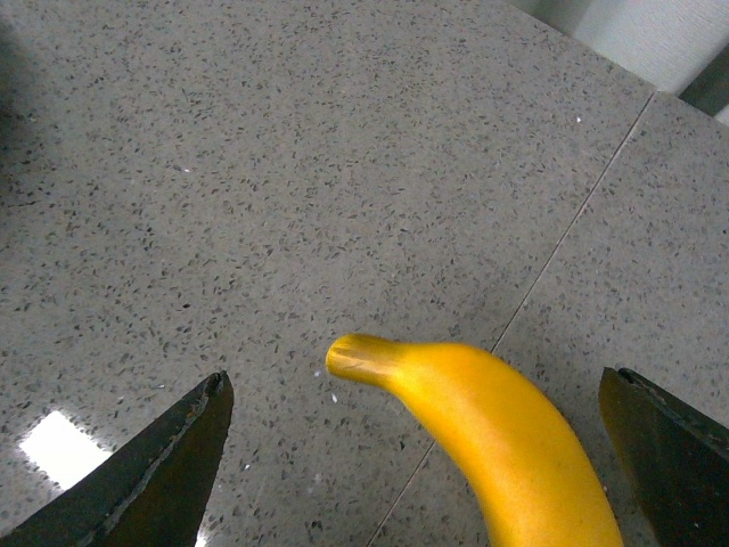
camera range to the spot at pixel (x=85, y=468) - 6.2in
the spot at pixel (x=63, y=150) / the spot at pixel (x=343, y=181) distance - 5.1in
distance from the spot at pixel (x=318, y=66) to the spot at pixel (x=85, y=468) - 8.1in
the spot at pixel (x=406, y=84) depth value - 9.1in
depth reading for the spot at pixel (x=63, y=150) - 8.1in
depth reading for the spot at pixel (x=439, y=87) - 9.2in
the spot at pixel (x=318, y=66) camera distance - 9.2in
